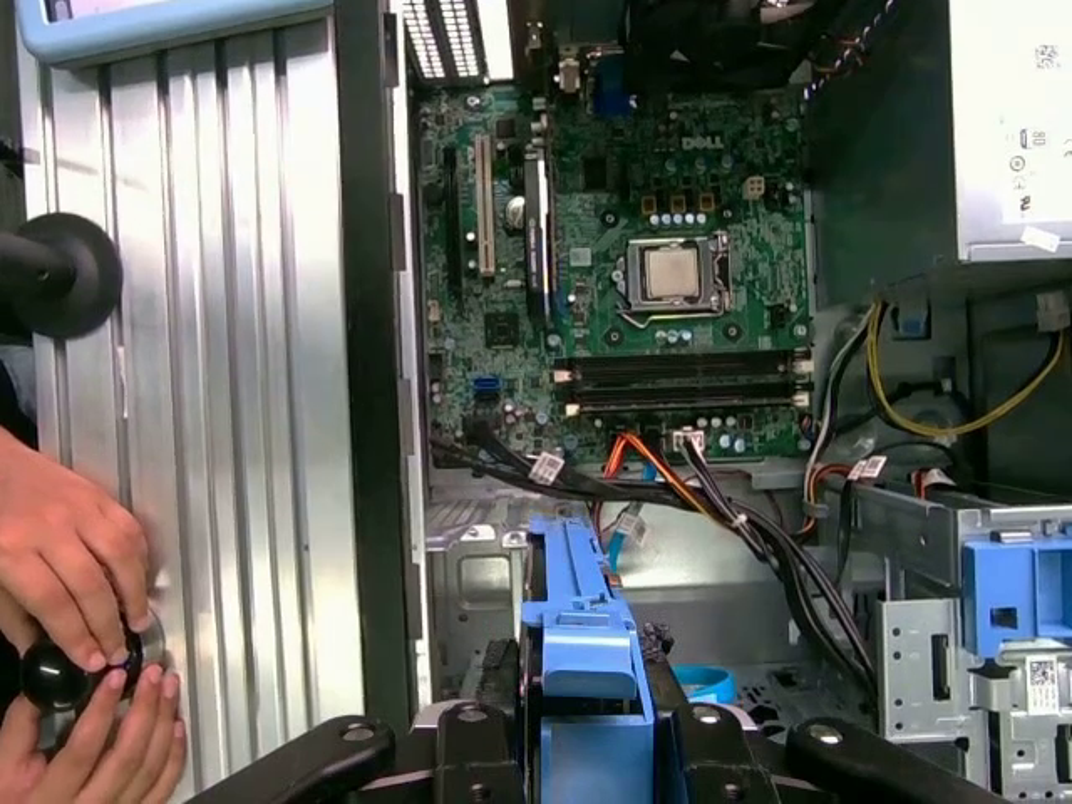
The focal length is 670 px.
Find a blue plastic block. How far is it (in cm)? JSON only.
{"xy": [1017, 585], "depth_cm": 26.7}
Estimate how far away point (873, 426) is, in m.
0.426
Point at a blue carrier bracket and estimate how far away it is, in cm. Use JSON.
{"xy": [64, 32], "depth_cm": 41.1}
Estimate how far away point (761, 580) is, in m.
0.439
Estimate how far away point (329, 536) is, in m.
0.442
